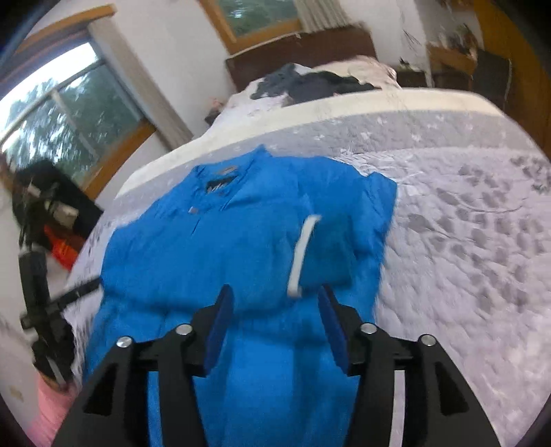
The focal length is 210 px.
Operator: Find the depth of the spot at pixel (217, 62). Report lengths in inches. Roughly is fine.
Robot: Estimated at 77 in.
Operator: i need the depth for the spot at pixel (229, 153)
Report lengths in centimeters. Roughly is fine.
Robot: The camera is 44 cm from the spot at pixel (229, 153).
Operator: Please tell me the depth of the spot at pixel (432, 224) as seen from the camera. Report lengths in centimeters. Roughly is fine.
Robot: Roughly 18 cm from the viewpoint.
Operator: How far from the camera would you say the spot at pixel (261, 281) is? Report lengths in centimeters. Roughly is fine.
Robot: Around 17 cm.
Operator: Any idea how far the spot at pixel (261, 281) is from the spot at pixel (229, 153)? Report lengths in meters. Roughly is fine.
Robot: About 0.36 m.
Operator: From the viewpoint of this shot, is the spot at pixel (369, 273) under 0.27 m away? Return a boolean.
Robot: true
